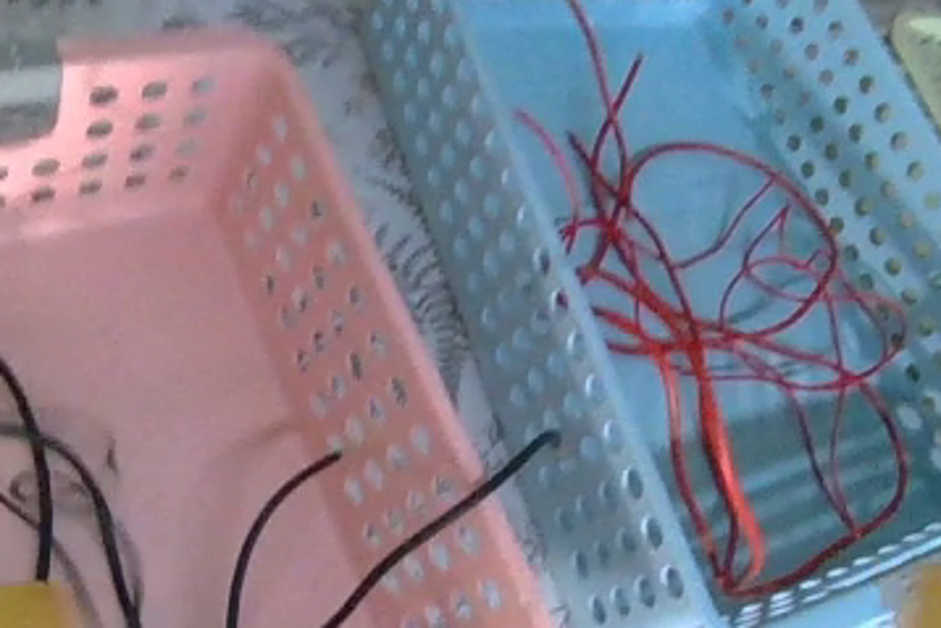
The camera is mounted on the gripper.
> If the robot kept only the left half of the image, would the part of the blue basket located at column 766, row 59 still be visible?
no
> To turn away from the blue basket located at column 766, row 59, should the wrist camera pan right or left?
left
